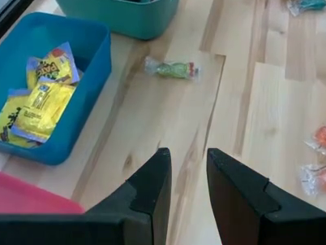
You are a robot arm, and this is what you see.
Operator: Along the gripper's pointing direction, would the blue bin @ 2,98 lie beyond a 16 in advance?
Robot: no
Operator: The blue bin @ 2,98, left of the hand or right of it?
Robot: I'm going with left.
